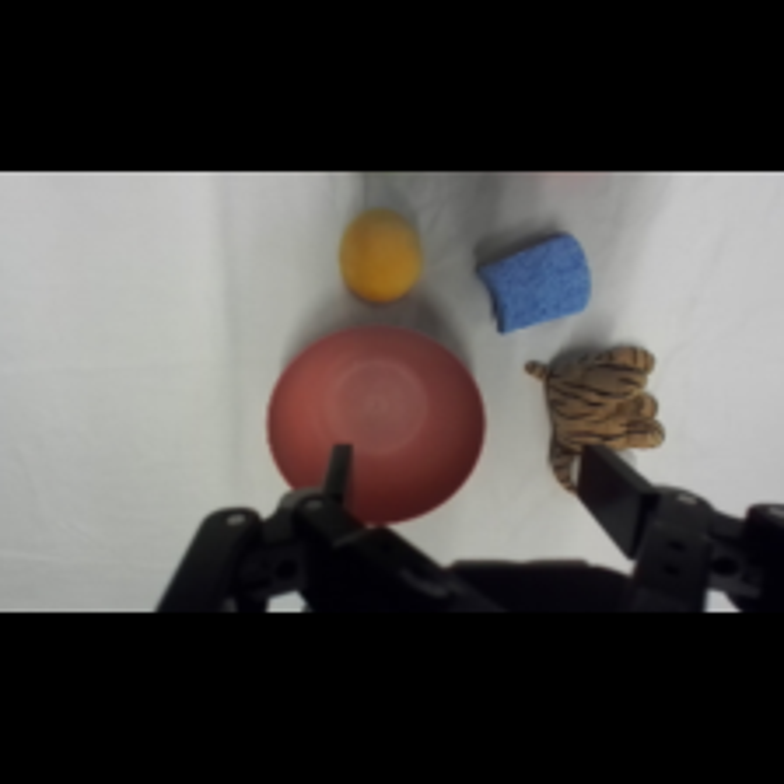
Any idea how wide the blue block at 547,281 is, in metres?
About 0.071 metres across.
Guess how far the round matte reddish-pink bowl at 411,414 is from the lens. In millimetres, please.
About 397 millimetres.
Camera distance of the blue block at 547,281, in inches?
The blue block at 547,281 sits about 12.8 inches away.
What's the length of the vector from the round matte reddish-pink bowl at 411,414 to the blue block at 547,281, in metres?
0.163 metres
